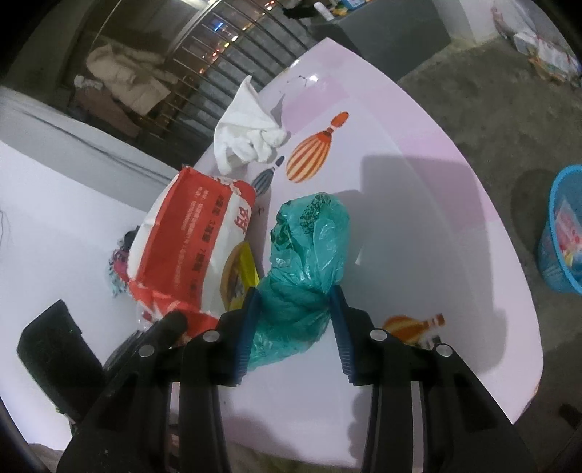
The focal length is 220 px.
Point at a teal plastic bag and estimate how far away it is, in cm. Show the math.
Position in the image: (310, 235)
Edge pixels: (266, 276), (328, 291)
Size in the image = √((328 − 266)² + (291 − 276)²) = 64 px
Real size ≈ 3.8 cm
Depth = focal length × real size ÷ size in the image = 220 × 3.8 ÷ 64 = 13.1 cm
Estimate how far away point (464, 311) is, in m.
0.10
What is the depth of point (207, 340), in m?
0.07
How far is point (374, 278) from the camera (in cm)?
14.1
